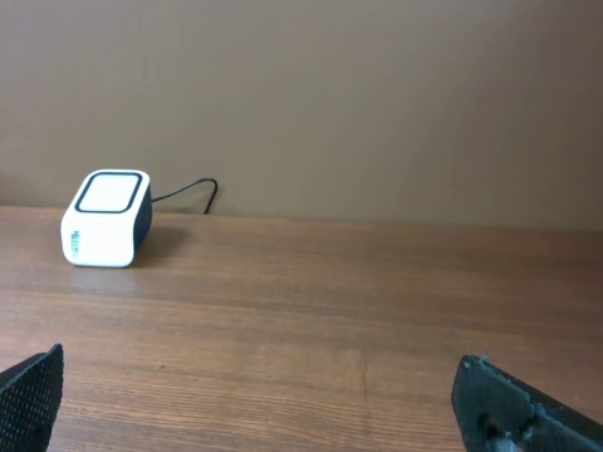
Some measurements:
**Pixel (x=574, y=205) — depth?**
Roughly 62.6 centimeters.

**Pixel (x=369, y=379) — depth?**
Roughly 34.4 centimeters.

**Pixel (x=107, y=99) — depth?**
Roughly 55.8 centimeters.

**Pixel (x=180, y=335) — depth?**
Roughly 37.3 centimeters.

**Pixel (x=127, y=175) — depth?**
Roughly 51.8 centimeters.

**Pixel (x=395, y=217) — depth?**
Roughly 63.7 centimeters.

